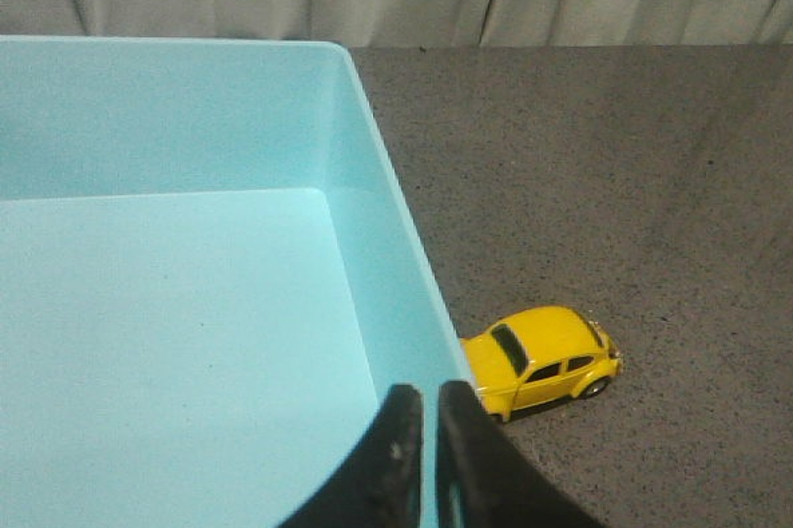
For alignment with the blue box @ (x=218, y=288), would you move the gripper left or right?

Left, I think.

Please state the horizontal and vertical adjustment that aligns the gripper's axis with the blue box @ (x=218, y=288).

Move 11.3 centimetres to the left and 6.4 centimetres down.

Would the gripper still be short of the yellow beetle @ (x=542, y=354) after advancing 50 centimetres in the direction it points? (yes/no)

No.

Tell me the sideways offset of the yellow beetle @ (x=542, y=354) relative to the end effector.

Something like 5.8 centimetres to the right.

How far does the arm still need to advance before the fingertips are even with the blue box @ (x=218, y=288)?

Around 24.4 centimetres forward.

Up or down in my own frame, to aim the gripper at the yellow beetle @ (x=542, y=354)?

It's down.

